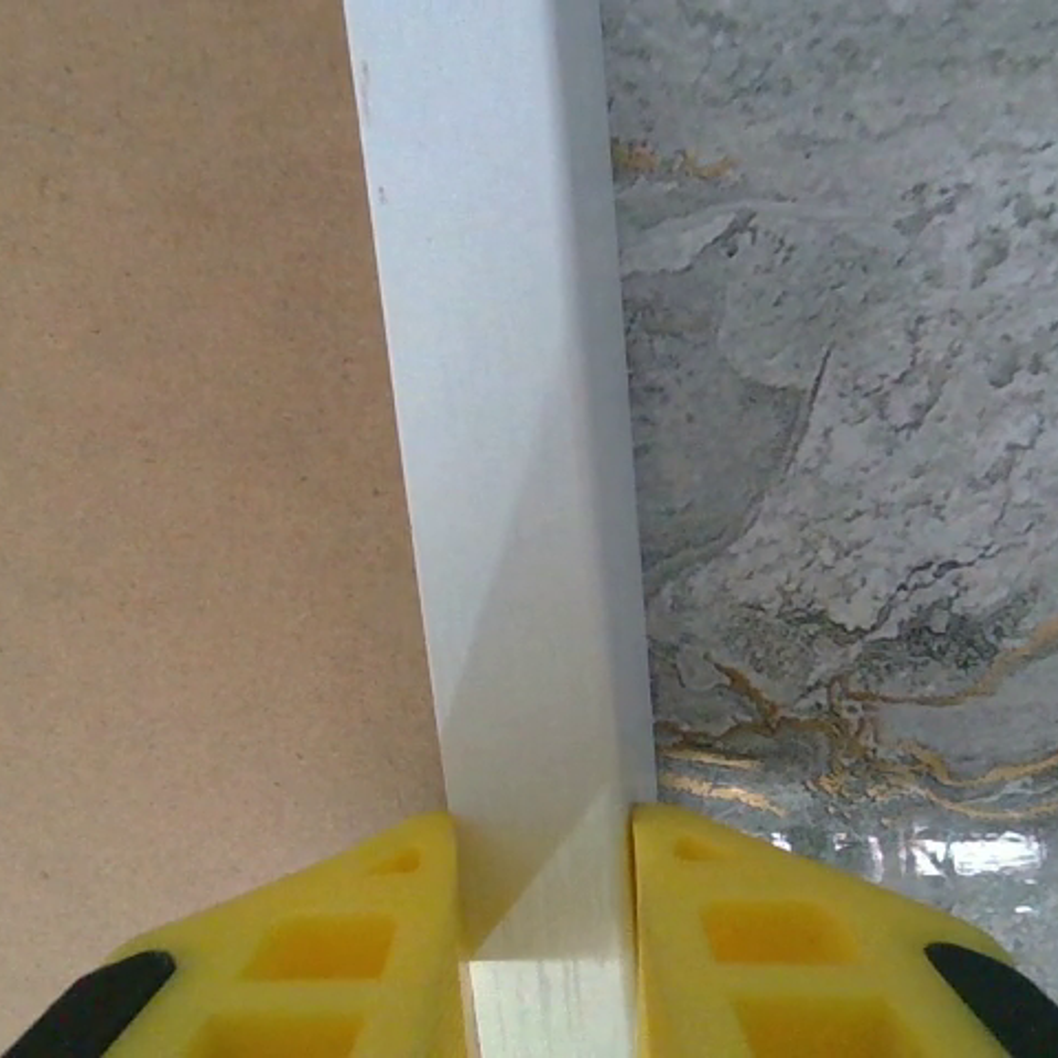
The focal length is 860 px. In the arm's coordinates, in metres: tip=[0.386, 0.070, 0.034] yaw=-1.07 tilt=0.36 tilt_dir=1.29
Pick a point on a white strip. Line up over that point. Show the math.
White strip: at (483, 126)
Spot straight below the gripper: (548, 855)
Error right in the image ≈ -0.004 m
Error up in the image ≈ 0.073 m
Image right, in the arm's axes = (cos(yaw), sin(yaw)) = (cos(-1.07), sin(-1.07)) = (0.480, -0.877)
Image up, in the arm's axes = (-sin(yaw), cos(yaw)) = (0.877, 0.480)
Move = error right × image right + error up × image up = -0.004 × (0.480, -0.877) + 0.073 × (0.877, 0.480) = (0.062, 0.039) m
New position = tip + move = (0.386, 0.070) + (0.062, 0.039) = (0.448, 0.109) m
Distance to move = √(0.062² + 0.039²) = 0.073 m
Already lined up (within 0.02 m)? 0.073 ≥ 0.02, so no
